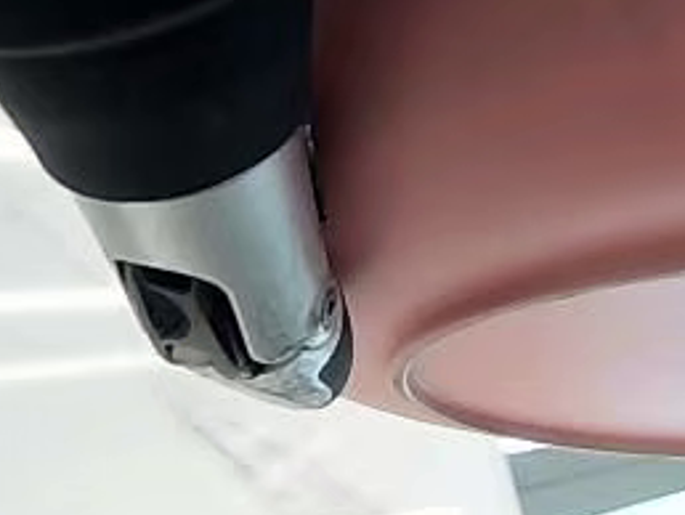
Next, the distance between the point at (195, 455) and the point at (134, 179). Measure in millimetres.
Somewhere around 649mm.

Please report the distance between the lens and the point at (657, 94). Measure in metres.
Maybe 0.066m.

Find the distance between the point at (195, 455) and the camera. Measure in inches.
Roughly 27.1in from the viewpoint.

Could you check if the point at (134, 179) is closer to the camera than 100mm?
Yep

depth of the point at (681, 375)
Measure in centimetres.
16.3cm, roughly.

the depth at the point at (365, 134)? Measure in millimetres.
It's about 83mm away.

